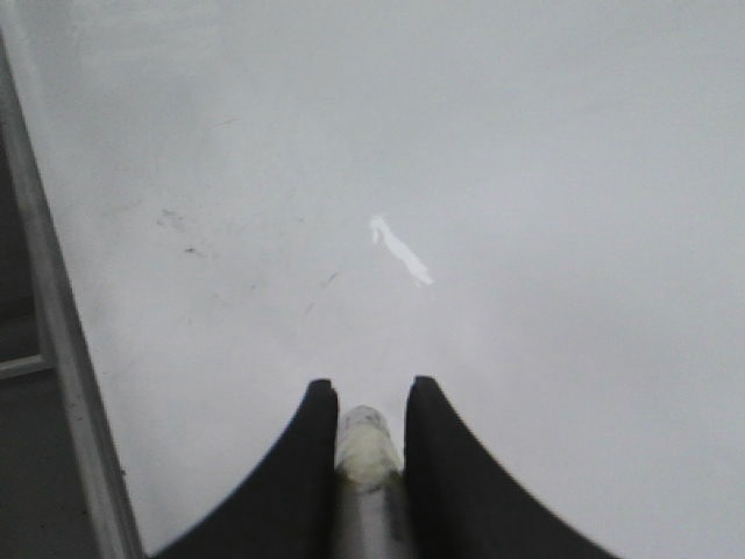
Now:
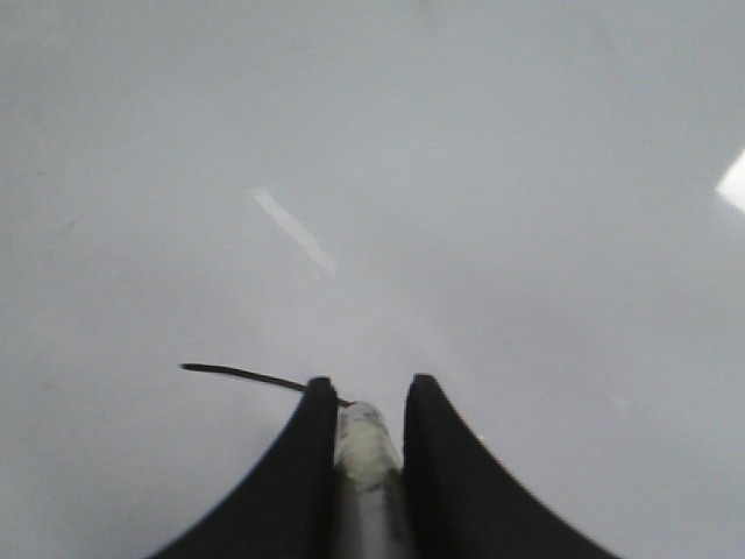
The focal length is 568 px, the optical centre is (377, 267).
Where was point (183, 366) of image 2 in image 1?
hidden
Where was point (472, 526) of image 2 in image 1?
on the gripper
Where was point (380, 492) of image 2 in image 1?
on the gripper
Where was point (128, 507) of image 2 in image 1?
out of view
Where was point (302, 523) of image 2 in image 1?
on the gripper
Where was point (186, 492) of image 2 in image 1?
out of view
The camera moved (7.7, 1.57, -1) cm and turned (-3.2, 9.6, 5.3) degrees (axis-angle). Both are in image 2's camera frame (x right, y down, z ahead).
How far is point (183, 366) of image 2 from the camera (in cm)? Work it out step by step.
Same point in image 1: hidden, so can't triangulate
Estimated depth ≈ 21.6 cm
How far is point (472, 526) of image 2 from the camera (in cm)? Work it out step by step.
Same point in image 1: it moves with the camera, so can't triangulate
Estimated depth ≈ 6.7 cm
